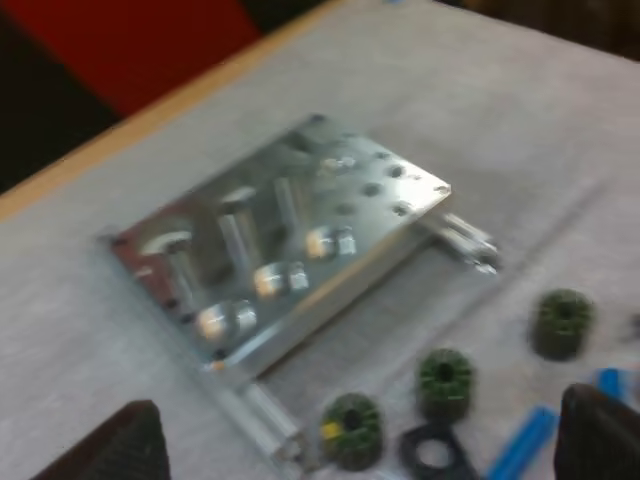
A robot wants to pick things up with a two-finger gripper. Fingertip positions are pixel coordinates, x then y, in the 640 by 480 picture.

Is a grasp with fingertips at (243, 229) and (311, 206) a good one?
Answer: No

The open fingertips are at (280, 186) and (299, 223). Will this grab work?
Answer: Yes

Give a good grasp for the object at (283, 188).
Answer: [[258, 213], [326, 193]]

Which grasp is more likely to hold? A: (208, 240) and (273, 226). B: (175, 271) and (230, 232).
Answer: A

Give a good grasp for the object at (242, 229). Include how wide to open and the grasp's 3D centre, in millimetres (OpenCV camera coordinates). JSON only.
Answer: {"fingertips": [[199, 244], [282, 227]], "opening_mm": 68, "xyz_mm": [-73, -12, 486]}

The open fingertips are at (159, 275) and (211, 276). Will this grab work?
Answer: Yes

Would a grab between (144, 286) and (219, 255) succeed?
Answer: Yes

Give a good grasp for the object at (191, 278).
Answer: [[151, 286], [216, 263]]

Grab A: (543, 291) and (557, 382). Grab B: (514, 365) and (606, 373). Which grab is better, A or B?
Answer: A

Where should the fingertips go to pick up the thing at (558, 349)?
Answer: [[517, 324], [603, 345]]

